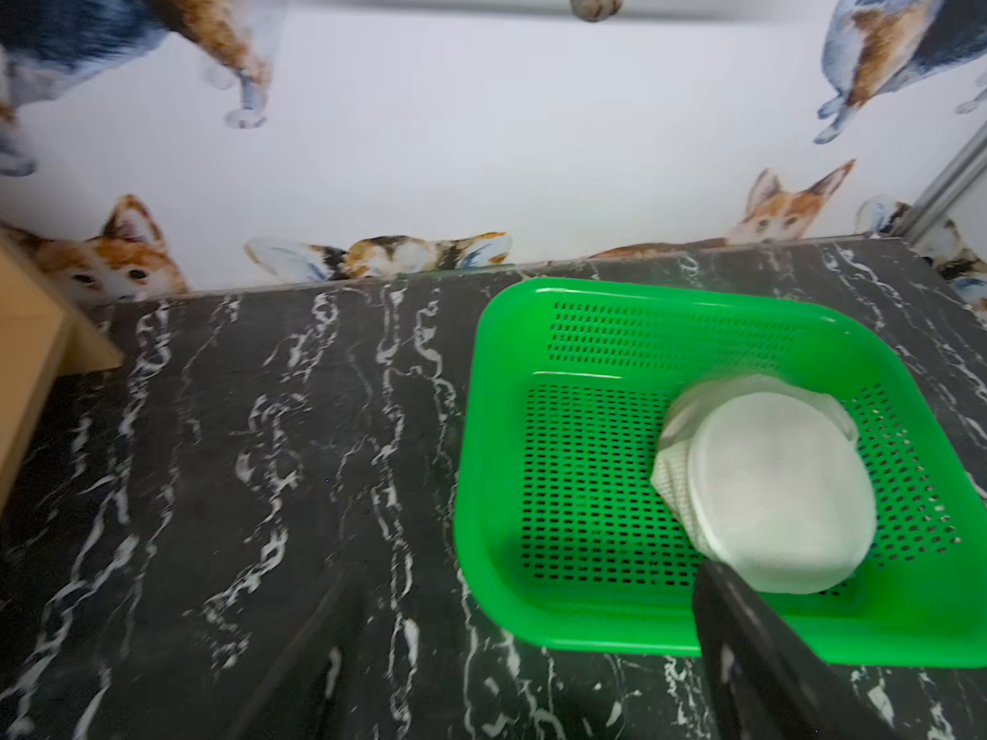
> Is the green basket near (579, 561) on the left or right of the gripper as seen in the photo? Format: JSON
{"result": "right"}
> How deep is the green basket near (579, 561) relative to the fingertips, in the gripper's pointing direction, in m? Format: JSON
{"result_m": 0.178}
